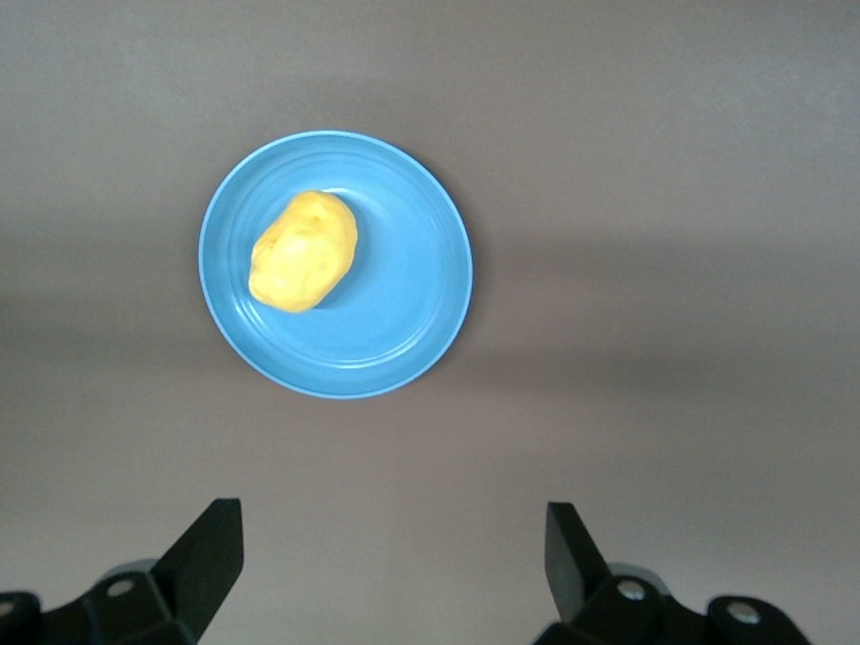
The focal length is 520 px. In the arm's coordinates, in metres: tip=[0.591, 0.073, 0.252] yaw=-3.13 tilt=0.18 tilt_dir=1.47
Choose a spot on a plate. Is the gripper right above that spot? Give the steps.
Plate: pixel (393, 316)
Going straight down, the gripper lands at: (421, 309)
Gap right in the picture ≈ -0.022 m
Gap up in the picture ≈ -0.006 m
Picture right, in the arm's axes = (cos(yaw), sin(yaw)) = (cos(-3.13), sin(-3.13)) = (-1.000, -0.012)
Picture up, in the arm's axes = (-sin(yaw), cos(yaw)) = (0.012, -1.000)
Move = gap right × picture right + gap up × picture up = -0.022 × (-1.000, -0.012) + (-0.006) × (0.012, -1.000) = (0.022, 0.006) m
Target = tip + move = (0.591, 0.073) + (0.022, 0.006) = (0.613, 0.079) m
Distance to move = √(0.022² + 0.006²) = 0.023 m
Lined up (within 0.02 m)? 0.023 ≥ 0.02, so no
